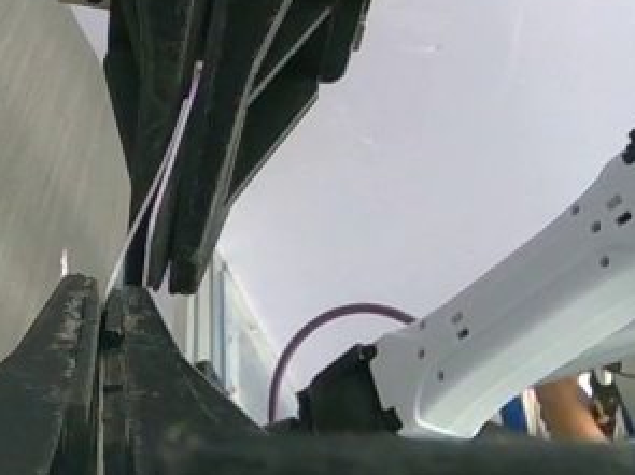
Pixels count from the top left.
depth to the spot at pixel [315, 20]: 21.5 centimeters
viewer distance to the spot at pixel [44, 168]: 53.3 centimeters
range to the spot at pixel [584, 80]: 83.5 centimeters
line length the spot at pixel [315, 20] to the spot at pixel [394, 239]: 70.1 centimeters
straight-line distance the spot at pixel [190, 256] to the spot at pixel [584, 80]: 71.2 centimeters
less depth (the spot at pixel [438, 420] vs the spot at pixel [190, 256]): the spot at pixel [190, 256]
